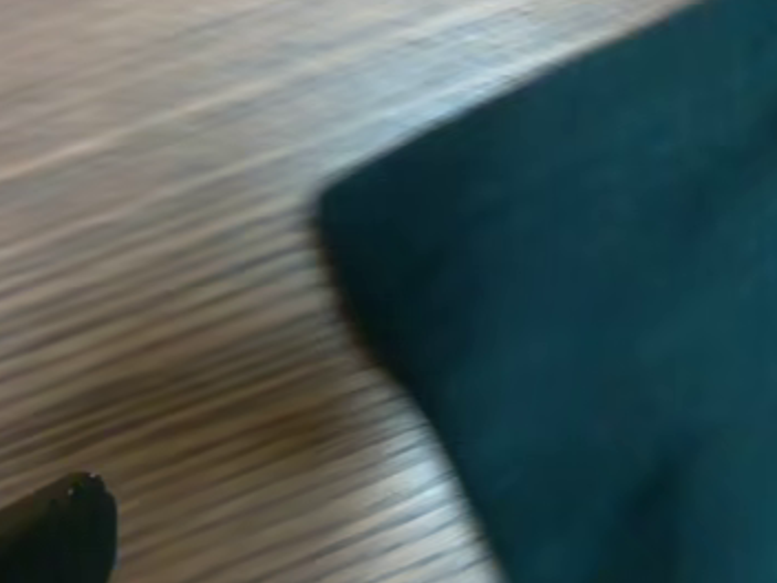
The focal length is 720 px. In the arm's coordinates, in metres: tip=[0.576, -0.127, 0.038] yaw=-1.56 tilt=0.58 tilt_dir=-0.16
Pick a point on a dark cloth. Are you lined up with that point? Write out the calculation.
Dark cloth: pixel (753, 272)
Spot straight below the gripper: (427, 464)
Error right in the image ≈ 0.067 m
Error up in the image ≈ 0.038 m
Image right, in the arm's axes = (cos(yaw), sin(yaw)) = (cos(-1.56), sin(-1.56)) = (0.011, -1.000)
Image up, in the arm's axes = (-sin(yaw), cos(yaw)) = (1.000, 0.011)
Move = error right × image right + error up × image up = 0.067 × (0.011, -1.000) + 0.038 × (1.000, 0.011) = (0.039, -0.067) m
Goal = tip + move = (0.576, -0.127) + (0.039, -0.067) = (0.615, -0.194) m
Distance to move = √(0.039² + (-0.067)²) = 0.078 m
Lined up (within 0.02 m)? 0.078 ≥ 0.02, so no
